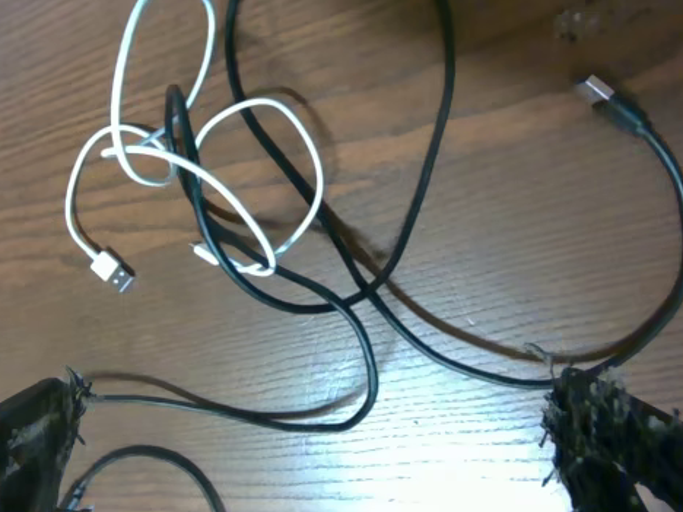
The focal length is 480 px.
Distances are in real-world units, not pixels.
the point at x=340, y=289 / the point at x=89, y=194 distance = 16.9 centimeters.
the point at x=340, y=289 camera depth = 25.4 centimeters.
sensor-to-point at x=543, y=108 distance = 22.3 centimeters.
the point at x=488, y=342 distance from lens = 24.1 centimeters.
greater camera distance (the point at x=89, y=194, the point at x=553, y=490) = The point at x=89, y=194.
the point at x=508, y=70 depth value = 22.4 centimeters.
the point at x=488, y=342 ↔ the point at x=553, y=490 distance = 8.1 centimeters.
